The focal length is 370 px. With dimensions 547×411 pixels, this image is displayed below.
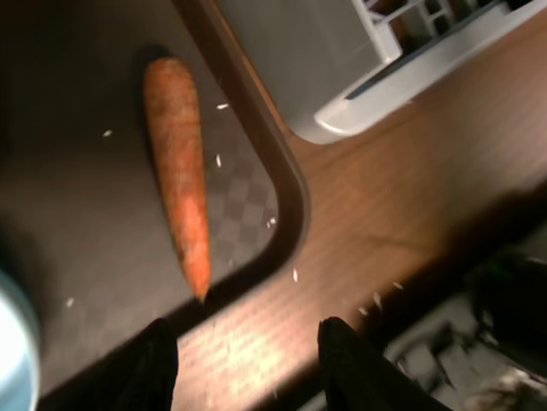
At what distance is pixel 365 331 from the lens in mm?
258

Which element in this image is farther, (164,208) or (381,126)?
(381,126)

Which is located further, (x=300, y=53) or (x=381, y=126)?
(x=381, y=126)

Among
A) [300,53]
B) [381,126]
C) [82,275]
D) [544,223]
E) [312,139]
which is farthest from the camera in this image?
[544,223]

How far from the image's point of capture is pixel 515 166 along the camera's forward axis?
0.950 ft

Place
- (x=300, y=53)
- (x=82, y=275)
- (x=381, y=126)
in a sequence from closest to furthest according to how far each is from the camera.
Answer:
(x=300, y=53) → (x=82, y=275) → (x=381, y=126)

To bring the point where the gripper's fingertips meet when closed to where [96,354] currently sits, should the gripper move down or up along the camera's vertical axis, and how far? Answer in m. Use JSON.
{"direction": "down", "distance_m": 0.050}

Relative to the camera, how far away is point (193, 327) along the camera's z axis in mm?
204

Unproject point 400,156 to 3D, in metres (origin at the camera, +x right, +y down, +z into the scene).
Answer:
(0.085, -0.033, 0.257)

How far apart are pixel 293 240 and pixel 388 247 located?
0.249ft

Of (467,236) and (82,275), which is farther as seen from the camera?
(467,236)

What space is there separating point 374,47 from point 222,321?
0.170 meters

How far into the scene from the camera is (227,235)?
219mm

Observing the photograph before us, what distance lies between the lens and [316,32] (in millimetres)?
156

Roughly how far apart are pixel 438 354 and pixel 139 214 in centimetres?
20.8

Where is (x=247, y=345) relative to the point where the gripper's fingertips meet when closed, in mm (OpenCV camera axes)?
(-8, 54, 137)

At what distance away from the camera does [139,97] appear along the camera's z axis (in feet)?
0.650

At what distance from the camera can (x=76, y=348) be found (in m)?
0.196

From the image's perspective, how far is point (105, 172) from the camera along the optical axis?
0.640 ft

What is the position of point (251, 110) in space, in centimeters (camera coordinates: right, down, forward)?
(-1.3, -5.4, 21.0)

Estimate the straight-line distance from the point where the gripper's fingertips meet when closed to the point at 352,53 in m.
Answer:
0.113

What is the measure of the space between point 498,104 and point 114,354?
308 millimetres

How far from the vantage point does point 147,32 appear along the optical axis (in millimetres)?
197

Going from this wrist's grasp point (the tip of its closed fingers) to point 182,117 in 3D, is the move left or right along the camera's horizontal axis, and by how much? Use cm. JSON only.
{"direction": "left", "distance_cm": 3.7}

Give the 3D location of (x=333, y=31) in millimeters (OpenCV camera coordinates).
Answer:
(23, -69, 148)

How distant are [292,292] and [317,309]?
22 millimetres

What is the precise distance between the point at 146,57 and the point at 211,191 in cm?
8.2
